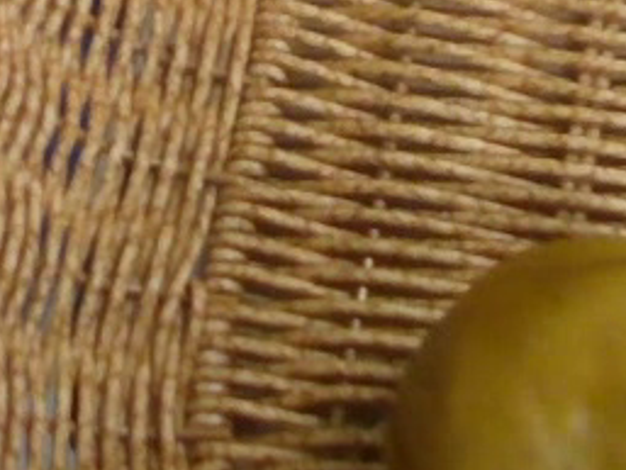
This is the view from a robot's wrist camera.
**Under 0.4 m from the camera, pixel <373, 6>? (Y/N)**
Y

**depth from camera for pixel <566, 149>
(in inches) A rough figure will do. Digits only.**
10

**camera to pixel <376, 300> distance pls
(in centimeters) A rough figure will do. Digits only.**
25

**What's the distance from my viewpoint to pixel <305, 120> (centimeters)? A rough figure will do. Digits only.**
26

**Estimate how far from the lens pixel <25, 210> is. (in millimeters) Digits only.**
234

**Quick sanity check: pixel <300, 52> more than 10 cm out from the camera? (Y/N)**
Y

